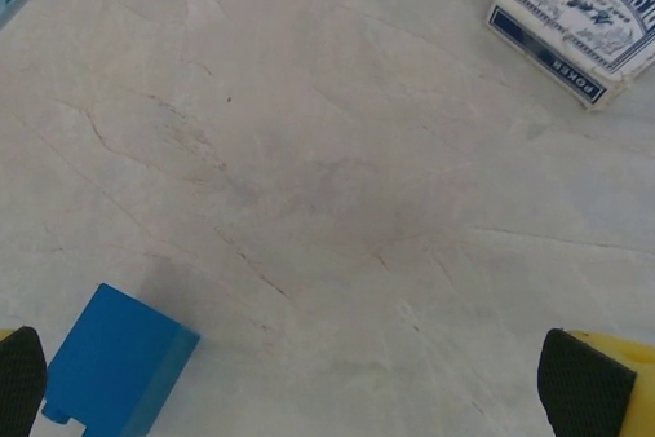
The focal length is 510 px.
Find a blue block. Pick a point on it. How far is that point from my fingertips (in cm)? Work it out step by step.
Where the fingertips would meet: at (291, 359), depth: about 9.3 cm
Blue block: at (120, 366), depth: about 16.0 cm
Forward = object depth - fingertip depth = 16.0 - 9.3 = 6.7 cm
Right of the fingertips: about -5.4 cm
Down from the fingertips: about 2.8 cm
Distance = sqrt(forward^2 + right^2 + down^2) = sqrt(6.7^2 + (-5.4)^2 + 2.8^2) = 9.0 cm
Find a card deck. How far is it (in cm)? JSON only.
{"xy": [603, 3], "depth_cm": 22.0}
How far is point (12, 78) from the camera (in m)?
0.249
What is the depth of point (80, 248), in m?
0.210
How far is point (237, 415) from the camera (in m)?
0.180
